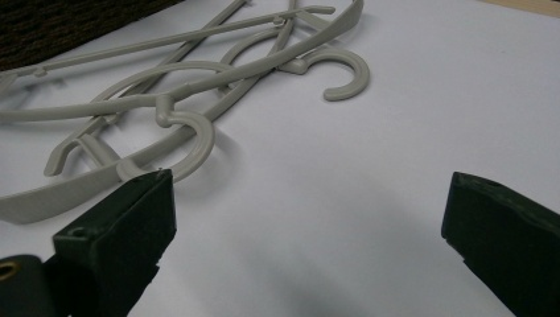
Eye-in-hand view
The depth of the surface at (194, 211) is 0.180 m.
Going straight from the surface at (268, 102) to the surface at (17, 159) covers 0.200 m.
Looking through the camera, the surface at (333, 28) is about 0.276 m away.
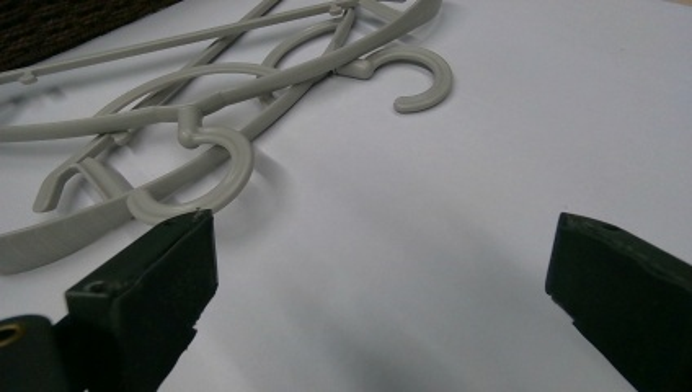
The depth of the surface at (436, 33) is 0.282 m.
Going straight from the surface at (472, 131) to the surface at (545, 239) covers 0.077 m.
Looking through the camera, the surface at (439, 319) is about 0.147 m away.
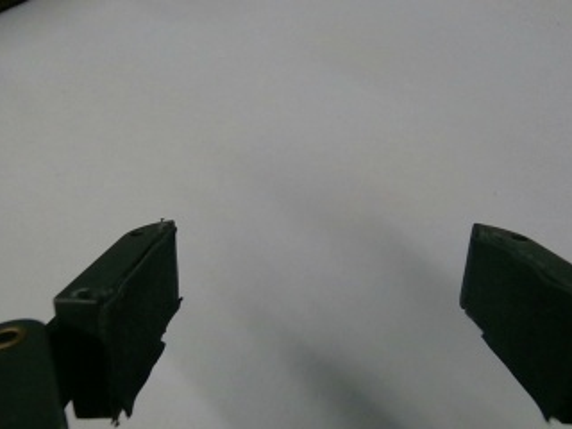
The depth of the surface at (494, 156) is 0.197 m.
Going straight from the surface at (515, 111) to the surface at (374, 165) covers 0.088 m.
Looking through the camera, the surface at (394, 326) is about 0.153 m away.
